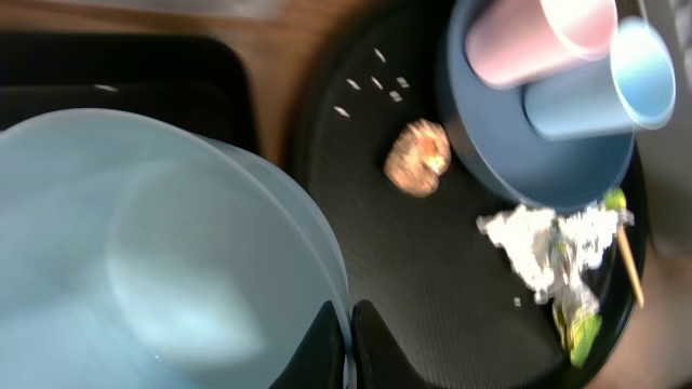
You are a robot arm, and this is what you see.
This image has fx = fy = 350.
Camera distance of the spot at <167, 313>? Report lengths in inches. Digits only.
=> 5
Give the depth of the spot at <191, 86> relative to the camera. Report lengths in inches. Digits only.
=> 9
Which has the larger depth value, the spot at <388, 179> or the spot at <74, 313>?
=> spot at <388, 179>
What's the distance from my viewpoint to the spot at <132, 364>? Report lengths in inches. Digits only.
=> 5
